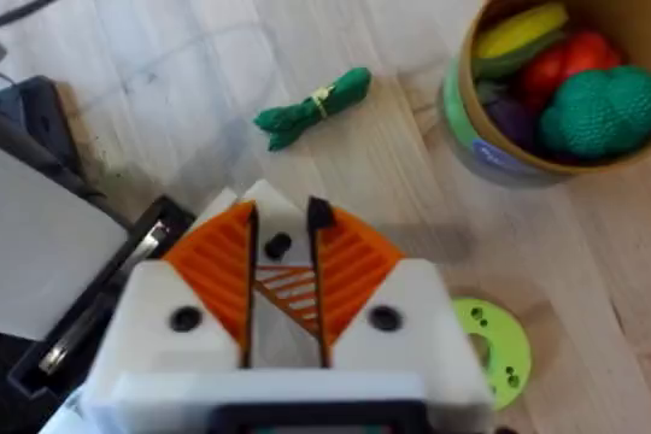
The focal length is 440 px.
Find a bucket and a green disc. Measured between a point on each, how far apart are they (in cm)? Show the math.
Bucket: at (499, 157), depth ≈ 31.2 cm
Green disc: at (493, 350), depth ≈ 35.0 cm
Gap across the image ≈ 14.9 cm
Depth gap = 35.0 − 31.2 = 3.8 cm
Total distance = √(gap across the image² + depth gap²) = √(14.9² + 3.8²) = 15.4 cm
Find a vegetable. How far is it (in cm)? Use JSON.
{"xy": [315, 101], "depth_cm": 37.2}
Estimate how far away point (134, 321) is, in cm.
13.7
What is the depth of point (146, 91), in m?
0.41
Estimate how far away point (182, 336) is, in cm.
13.1
